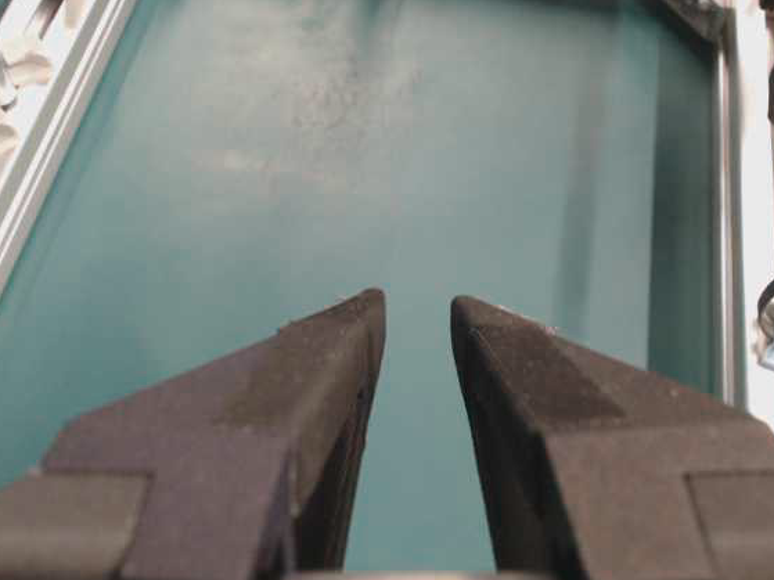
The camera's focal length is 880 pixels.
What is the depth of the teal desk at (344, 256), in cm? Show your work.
Physical size: about 24.4 cm
Edge pixels: (39, 221), (710, 298)
Size in the image = sqrt((710 - 39)^2 + (298 - 221)^2) = 675 px
Distance = focal length * physical size / size in the image = 880 * 24.4 / 675 = 31.8 cm
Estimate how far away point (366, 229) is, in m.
0.324
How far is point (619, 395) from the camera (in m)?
0.089
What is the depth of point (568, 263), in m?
0.322
